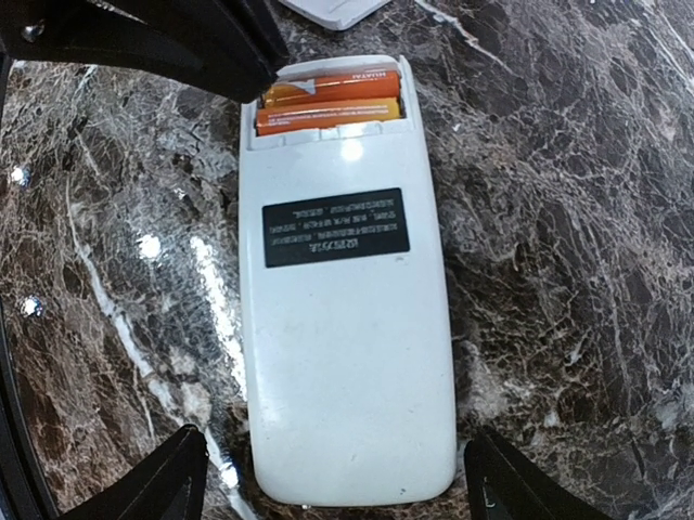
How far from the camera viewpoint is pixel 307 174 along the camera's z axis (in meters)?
0.097

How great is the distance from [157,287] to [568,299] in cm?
13.4

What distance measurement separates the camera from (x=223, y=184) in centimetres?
12.0

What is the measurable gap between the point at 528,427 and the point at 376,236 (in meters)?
0.074

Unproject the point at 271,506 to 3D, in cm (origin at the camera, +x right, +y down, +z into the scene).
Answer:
(-2.1, 7.8, 10.0)

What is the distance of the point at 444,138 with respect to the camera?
4.45 inches

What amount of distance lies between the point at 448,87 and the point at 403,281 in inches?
2.93

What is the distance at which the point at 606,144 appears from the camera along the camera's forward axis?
4.16 inches

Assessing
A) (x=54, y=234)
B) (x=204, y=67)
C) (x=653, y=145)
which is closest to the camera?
(x=204, y=67)

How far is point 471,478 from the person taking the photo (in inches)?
2.97

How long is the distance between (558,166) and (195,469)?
0.137 m

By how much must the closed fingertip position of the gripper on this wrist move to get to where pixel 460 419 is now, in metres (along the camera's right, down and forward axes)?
(0.036, -0.005, 0.005)

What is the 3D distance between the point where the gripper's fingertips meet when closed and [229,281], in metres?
0.060

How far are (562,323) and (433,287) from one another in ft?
0.160

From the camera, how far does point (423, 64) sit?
0.390 feet

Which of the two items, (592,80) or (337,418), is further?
(592,80)

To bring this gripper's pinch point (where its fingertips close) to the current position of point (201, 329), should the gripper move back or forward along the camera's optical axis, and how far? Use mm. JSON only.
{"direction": "forward", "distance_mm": 19}

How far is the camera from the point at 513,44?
11.6cm

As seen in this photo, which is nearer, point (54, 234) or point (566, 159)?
point (566, 159)

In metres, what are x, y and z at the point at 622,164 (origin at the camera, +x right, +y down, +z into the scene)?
(0.103, -0.035, 0.104)

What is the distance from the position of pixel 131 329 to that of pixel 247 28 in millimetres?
102

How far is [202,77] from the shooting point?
0.258 feet

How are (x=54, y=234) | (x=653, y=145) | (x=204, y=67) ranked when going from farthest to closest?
(x=54, y=234) → (x=653, y=145) → (x=204, y=67)

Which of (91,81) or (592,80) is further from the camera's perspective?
(91,81)

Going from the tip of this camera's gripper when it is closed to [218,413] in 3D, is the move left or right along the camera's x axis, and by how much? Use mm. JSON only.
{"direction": "left", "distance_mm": 38}

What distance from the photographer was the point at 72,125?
0.449 ft

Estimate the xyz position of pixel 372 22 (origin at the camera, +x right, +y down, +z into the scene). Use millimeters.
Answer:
(14, -94, 125)
